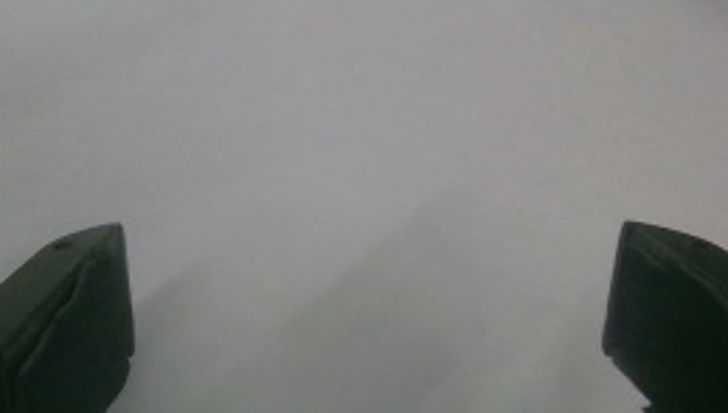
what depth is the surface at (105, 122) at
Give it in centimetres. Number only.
12.9
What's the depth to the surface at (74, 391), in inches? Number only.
2.7
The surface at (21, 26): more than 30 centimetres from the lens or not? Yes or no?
No
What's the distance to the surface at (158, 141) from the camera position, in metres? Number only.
0.131
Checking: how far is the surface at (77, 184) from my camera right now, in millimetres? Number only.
120
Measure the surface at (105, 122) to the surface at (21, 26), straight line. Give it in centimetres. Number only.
3.3
